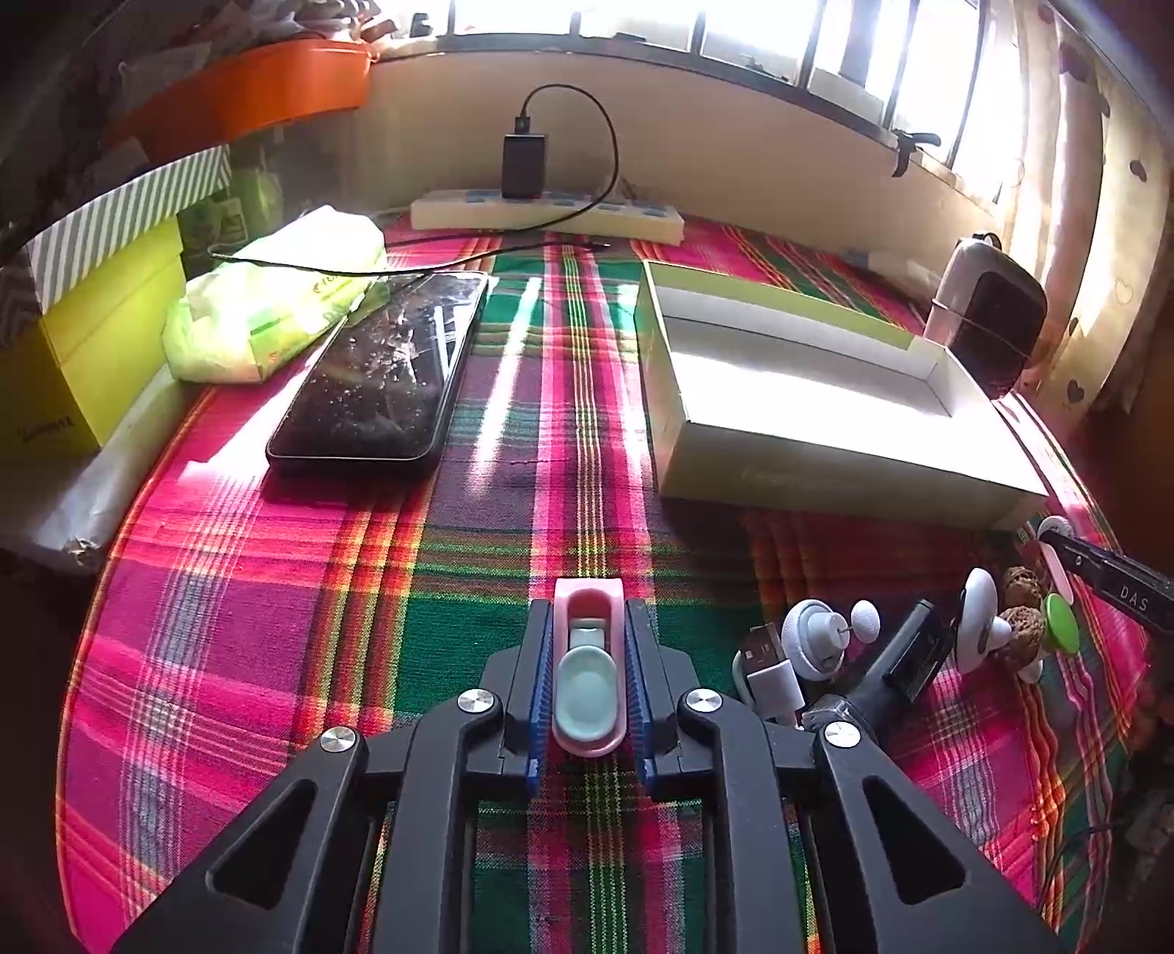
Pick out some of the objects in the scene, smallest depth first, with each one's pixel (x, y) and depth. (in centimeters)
white suction hook: [865, 621]; 10.6 cm
white suction hook: [815, 638]; 11.6 cm
green plastic packet: [233, 322]; 15.6 cm
black smartphone: [382, 390]; 17.2 cm
open cardboard box: [756, 395]; 21.5 cm
black charger adapter: [524, 153]; 31.9 cm
white power strip: [654, 222]; 35.5 cm

